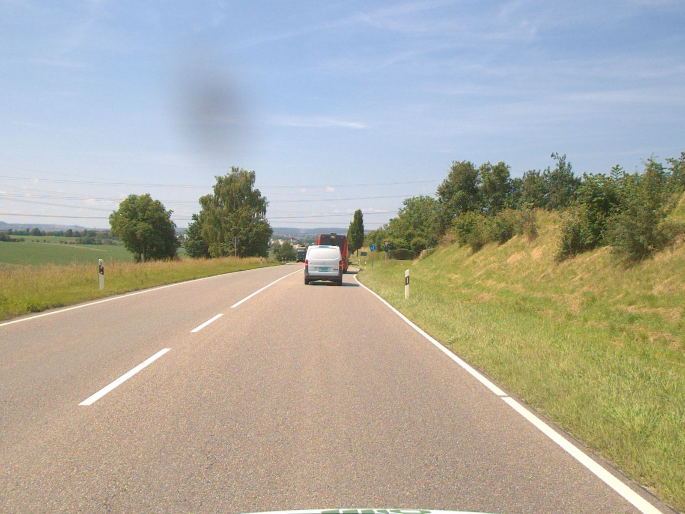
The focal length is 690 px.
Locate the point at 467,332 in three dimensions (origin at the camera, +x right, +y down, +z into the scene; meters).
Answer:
(2.17, 1.25, 12.02)

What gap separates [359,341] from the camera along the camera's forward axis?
39.3 ft

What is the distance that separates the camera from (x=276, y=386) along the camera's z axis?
7.96m

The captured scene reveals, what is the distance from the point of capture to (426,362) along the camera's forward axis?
32.1 ft

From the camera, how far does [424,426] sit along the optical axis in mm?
6158

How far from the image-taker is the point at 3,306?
15.3m

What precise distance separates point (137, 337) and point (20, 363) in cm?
274

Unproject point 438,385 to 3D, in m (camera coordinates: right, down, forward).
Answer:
(1.12, 1.43, 8.10)

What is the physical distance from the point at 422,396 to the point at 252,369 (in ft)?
8.40

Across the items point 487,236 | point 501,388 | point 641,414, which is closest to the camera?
point 641,414

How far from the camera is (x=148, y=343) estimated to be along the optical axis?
11.2 m

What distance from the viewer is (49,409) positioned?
656cm

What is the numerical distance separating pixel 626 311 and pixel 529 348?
6.43m

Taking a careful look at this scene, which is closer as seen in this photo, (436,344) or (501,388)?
(501,388)

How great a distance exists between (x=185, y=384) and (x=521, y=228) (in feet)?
95.5

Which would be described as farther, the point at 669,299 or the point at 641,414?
the point at 669,299

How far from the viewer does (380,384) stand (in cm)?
813

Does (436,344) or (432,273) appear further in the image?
(432,273)

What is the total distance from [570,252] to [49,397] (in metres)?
20.6

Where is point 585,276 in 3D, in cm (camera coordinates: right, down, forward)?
(737, 57, 2098)

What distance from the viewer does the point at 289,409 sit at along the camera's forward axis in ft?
22.1

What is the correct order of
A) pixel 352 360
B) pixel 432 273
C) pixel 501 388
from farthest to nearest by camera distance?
pixel 432 273 > pixel 352 360 > pixel 501 388

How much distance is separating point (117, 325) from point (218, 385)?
6411 millimetres
